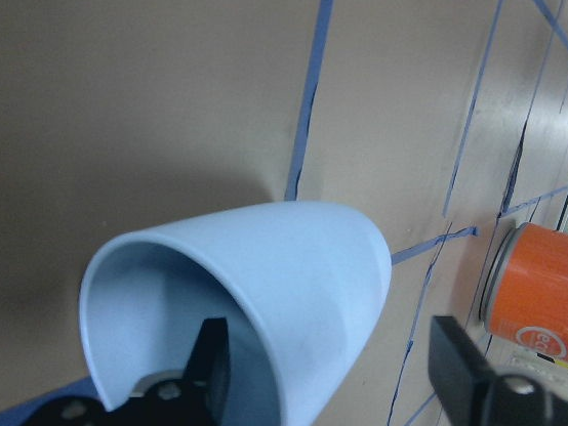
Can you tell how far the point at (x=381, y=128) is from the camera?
approximately 28.3 cm

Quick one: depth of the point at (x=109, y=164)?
approximately 14.7 cm

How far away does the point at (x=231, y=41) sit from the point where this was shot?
approximately 17.2 cm

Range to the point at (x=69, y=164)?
approximately 13.8 cm

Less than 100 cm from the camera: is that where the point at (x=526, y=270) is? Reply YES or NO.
YES

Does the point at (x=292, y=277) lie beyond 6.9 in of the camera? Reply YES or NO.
NO

